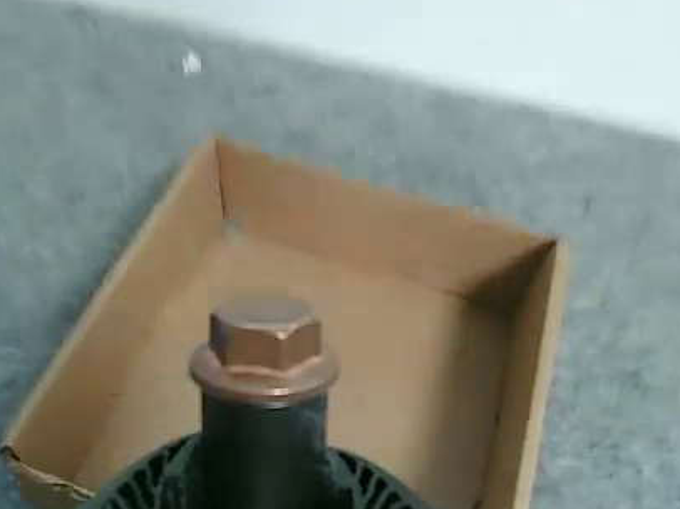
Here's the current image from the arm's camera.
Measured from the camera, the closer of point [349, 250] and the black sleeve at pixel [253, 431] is the black sleeve at pixel [253, 431].
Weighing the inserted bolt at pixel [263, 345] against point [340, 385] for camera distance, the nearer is the inserted bolt at pixel [263, 345].
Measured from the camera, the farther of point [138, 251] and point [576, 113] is point [576, 113].
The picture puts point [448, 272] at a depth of 332 millimetres.
